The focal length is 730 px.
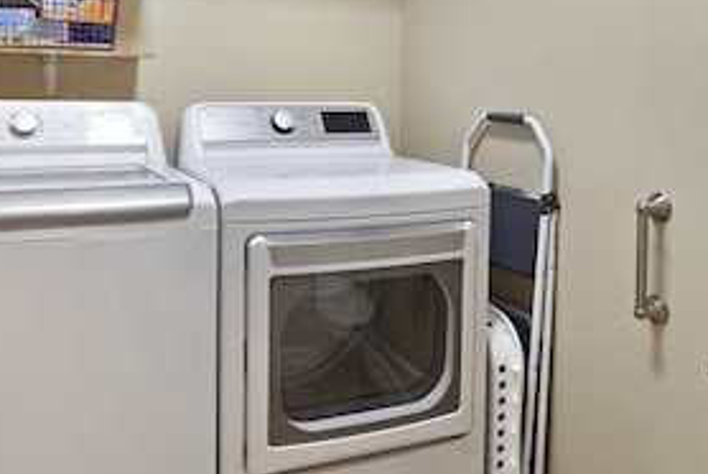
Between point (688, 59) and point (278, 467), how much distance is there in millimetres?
1322

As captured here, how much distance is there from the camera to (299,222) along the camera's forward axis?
171 centimetres

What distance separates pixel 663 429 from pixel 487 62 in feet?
3.72

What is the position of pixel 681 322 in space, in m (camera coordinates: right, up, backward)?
(0.75, -0.18, -1.73)

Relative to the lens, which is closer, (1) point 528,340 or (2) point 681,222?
(2) point 681,222

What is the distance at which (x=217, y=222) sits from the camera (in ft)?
5.46

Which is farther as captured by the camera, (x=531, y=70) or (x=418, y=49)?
(x=418, y=49)

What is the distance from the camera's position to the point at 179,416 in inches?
66.5

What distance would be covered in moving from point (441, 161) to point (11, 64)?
4.77ft

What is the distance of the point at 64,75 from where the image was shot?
2.32 meters

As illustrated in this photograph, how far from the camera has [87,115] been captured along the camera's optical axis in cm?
209

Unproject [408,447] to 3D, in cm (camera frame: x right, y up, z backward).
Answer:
(14, -52, -197)

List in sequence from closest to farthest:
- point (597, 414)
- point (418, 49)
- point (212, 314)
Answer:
point (212, 314) < point (597, 414) < point (418, 49)

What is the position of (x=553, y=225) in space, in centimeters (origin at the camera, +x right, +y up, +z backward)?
(55, 4, -205)

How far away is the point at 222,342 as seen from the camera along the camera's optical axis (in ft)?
5.64

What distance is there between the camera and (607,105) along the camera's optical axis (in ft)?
6.06

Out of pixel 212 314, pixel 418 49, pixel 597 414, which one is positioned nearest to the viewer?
pixel 212 314

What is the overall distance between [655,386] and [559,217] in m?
0.48

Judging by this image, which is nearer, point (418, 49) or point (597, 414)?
point (597, 414)

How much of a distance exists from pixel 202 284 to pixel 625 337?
1.05 m

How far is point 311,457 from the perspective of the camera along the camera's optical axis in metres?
1.83

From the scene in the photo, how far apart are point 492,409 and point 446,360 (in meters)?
0.22

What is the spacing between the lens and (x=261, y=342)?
1720 mm
